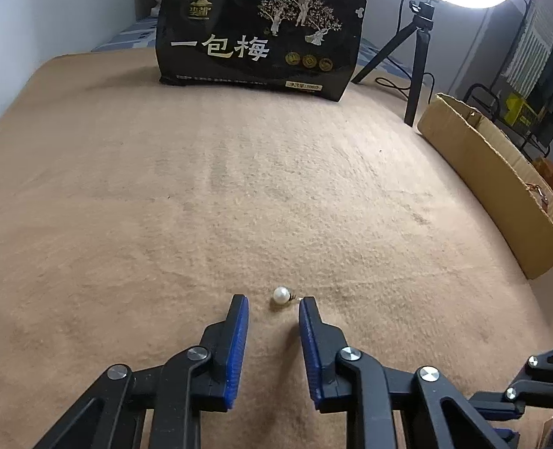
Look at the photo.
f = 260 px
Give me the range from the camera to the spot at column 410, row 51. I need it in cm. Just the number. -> 143.6
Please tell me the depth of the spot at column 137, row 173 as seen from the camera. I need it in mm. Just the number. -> 169
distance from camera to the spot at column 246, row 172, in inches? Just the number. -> 7.4
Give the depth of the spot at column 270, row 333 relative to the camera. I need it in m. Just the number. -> 0.122
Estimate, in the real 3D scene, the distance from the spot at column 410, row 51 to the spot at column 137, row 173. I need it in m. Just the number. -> 2.064
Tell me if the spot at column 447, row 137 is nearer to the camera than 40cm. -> Yes.
